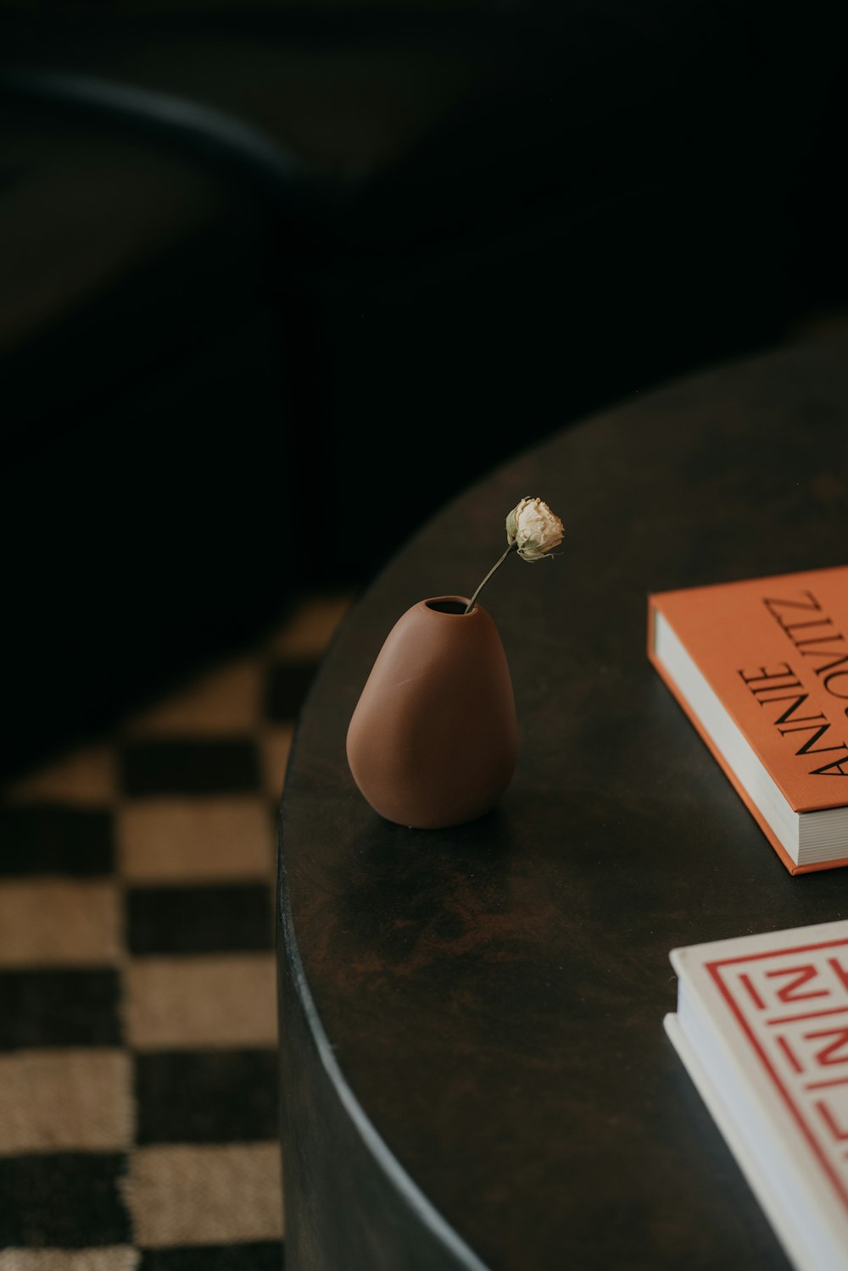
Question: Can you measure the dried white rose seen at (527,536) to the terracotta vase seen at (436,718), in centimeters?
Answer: 11.0

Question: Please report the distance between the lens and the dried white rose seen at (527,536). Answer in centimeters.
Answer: 106.5

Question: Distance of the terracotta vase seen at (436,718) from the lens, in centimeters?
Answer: 110.4

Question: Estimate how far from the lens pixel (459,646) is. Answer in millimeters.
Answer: 1099

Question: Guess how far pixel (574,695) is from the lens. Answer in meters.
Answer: 1.252

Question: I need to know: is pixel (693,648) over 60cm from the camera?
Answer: Yep

